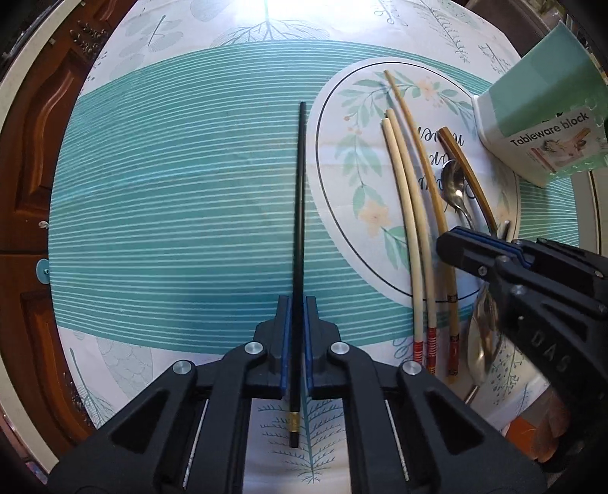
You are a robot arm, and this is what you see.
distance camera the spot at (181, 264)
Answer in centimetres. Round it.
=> 13 centimetres.
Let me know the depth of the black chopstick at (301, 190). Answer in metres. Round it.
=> 0.13 metres.
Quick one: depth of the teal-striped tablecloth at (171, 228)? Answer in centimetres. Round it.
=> 13 centimetres.
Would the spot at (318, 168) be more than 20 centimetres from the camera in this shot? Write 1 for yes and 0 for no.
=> 0
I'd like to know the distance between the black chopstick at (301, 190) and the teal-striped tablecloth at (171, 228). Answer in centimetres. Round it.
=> 8 centimetres.
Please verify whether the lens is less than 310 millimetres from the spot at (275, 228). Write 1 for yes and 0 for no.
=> 1
